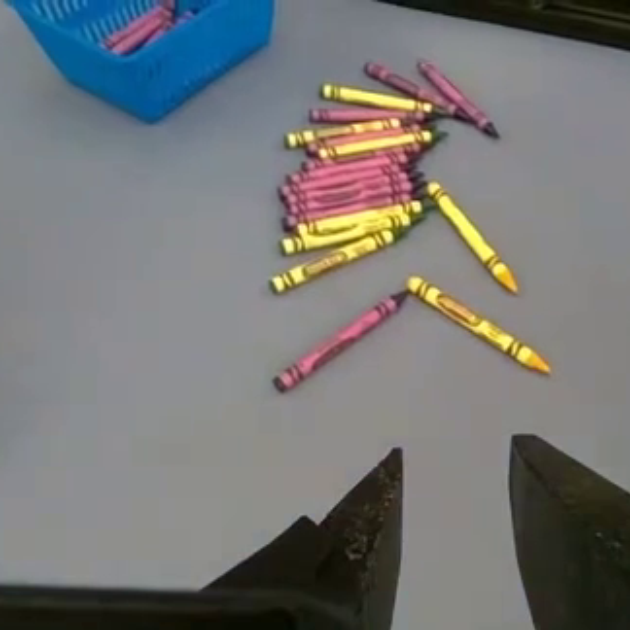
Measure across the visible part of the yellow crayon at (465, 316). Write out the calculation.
Real span ~ 9.0 cm
Edges: (409, 281), (549, 370)
Apparent span = sqrt((549 - 409)**2 + (370 - 281)**2) = 166 px
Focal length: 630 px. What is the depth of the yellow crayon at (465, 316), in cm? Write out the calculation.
Distance = focal length * real span / apparent span = 630 * 9.0 / 166 = 34.2 cm
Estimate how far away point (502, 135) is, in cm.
43.6
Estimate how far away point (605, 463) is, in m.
0.310
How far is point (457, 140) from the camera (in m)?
0.429
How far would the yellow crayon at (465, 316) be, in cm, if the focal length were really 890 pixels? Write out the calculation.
Distance = focal length * real span / apparent span = 890 * 9.0 / 166 = 48.3 cm
